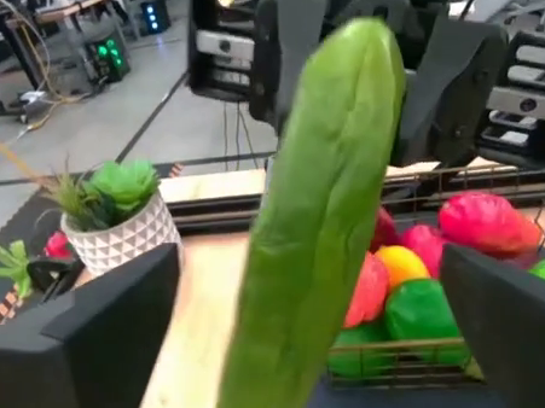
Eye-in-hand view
> Turn this picture through a full turn: is the orange bumpy fruit located at 404,262 then on the left or right of it?
Right
> Does a leftward nudge carry the orange bumpy fruit located at 404,262 away from the centre or toward the centre of the image?
Toward the centre
> For an observer way out past the cucumber located at 312,228 and the rough green oval fruit located at 355,363, facing the camera, which would be the background object, the cucumber located at 312,228 or the rough green oval fruit located at 355,363?
The cucumber
> Cutting away the image from the bottom up, is the orange bumpy fruit located at 404,262 gone before the rough green oval fruit located at 355,363?
No
> If the orange bumpy fruit located at 404,262 and the cucumber located at 312,228 were towed in a line straight toward the camera, would the orange bumpy fruit located at 404,262 be in front?
No
